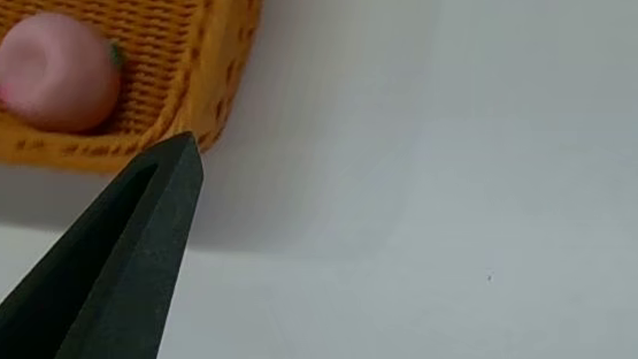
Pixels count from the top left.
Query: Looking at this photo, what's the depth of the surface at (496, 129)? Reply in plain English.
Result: From the lens, the surface at (496, 129) is about 0.36 metres away.
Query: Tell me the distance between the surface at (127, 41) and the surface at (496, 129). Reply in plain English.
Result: The real-world distance between the surface at (127, 41) and the surface at (496, 129) is approximately 0.20 metres.
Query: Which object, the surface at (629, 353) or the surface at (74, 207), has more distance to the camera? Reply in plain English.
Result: Checking the surface at (629, 353) against the surface at (74, 207), the farther from the camera turns out to be the surface at (74, 207).
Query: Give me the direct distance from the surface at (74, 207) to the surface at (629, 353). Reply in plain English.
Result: The actual distance between the surface at (74, 207) and the surface at (629, 353) is close to 0.28 metres.
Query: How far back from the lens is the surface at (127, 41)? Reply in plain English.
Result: The range from the camera to the surface at (127, 41) is 0.40 metres.
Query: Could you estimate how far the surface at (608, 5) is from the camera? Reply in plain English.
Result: Seen from the camera, the surface at (608, 5) lies at a depth of 0.36 metres.
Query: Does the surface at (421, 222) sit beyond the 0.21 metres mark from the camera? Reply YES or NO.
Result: YES
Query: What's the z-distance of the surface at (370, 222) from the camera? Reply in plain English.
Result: The estimated depth of the surface at (370, 222) from the camera is 0.36 metres.
